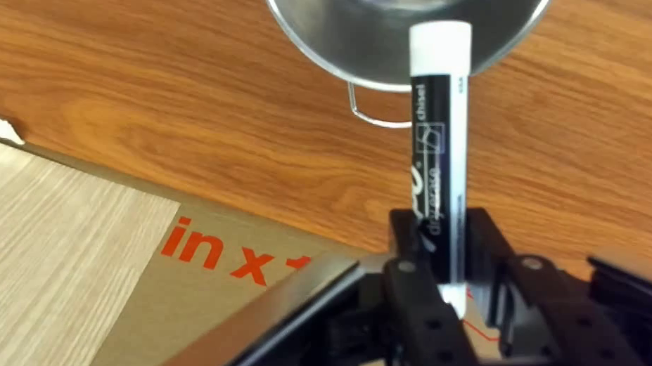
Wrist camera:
how far is pixel (114,44) from pixel (409,286) in real life 0.228 m.
For the log: distance between pixel (572,361) and pixel (76,15)? 0.277 m.
Guess how far pixel (618,310) is from the lens. 0.111 m.
Quick one: pixel (409,286) or pixel (76,15), which is farther out from the camera? Pixel (76,15).
farther from camera: pixel (285,83) than pixel (572,361)? Yes.
